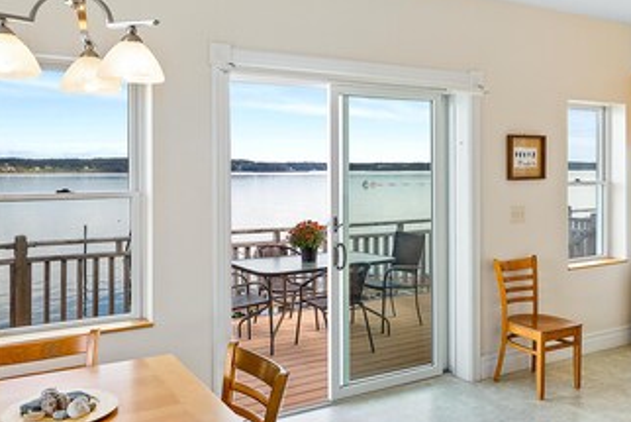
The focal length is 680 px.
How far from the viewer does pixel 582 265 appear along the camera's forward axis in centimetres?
525

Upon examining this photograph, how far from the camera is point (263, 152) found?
23.8 feet

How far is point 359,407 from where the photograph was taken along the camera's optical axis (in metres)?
4.21

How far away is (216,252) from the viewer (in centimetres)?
368

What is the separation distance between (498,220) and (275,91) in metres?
3.15

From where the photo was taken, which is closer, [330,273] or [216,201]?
[216,201]

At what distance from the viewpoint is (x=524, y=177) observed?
16.1 feet

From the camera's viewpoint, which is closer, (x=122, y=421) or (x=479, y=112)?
(x=122, y=421)

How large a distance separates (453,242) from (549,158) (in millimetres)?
1056

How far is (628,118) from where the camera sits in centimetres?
550

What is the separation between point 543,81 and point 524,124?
0.39 m

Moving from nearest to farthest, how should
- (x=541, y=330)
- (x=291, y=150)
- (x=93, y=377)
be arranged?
(x=93, y=377)
(x=541, y=330)
(x=291, y=150)

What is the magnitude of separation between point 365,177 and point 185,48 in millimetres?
1442

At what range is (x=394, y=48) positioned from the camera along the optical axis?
4.33 metres

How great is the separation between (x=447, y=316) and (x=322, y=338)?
1.72 metres

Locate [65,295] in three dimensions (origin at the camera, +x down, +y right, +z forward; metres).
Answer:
(0.43, -1.24, 3.49)

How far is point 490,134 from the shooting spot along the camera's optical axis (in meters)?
4.74

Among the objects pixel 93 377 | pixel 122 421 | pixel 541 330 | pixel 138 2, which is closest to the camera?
pixel 122 421

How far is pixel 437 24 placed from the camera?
450 cm

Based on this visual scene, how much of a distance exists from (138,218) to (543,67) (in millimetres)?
3173

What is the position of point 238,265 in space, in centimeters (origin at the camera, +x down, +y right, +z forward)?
(48, -65, 587)

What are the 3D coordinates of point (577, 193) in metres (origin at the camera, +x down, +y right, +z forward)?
(-0.14, 2.16, 5.47)

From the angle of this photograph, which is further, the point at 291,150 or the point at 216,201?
the point at 291,150
